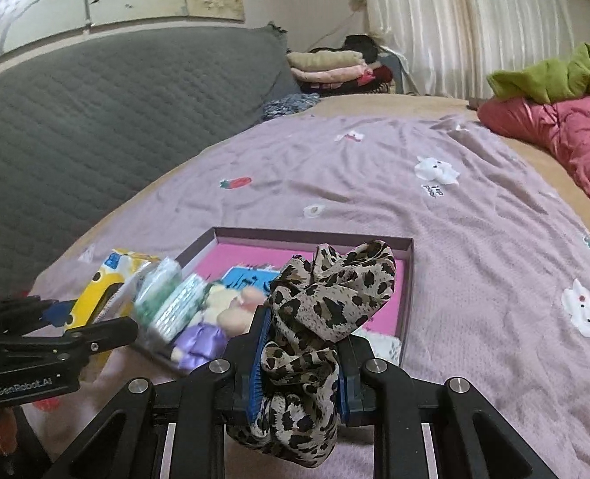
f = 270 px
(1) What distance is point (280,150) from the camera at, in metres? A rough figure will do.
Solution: Estimated at 0.69 metres.
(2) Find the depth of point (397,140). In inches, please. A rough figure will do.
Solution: The camera is 25 inches from point (397,140).
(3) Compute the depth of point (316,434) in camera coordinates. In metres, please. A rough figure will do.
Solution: The camera is 0.07 metres from point (316,434).
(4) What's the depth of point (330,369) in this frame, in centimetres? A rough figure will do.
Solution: I'd estimate 8 centimetres.
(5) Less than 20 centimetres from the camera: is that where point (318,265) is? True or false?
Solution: True.
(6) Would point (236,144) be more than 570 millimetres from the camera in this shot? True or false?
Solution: True.
